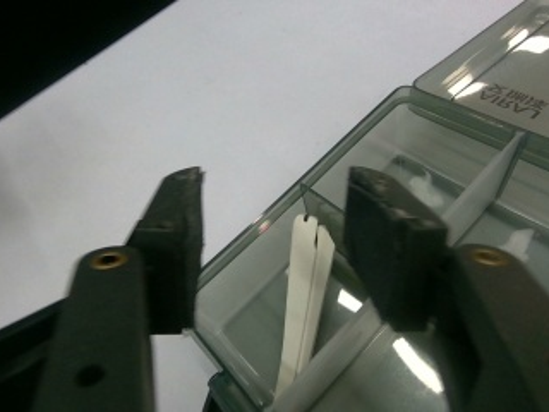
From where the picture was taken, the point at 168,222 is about eight centimetres away.
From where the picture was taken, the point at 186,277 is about eight centimetres away.
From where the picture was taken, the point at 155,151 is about twenty-three centimetres away.
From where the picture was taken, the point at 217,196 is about twenty centimetres away.
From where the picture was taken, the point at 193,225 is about eight centimetres away.
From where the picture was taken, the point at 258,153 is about twenty-one centimetres away.
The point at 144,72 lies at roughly twenty-nine centimetres from the camera.
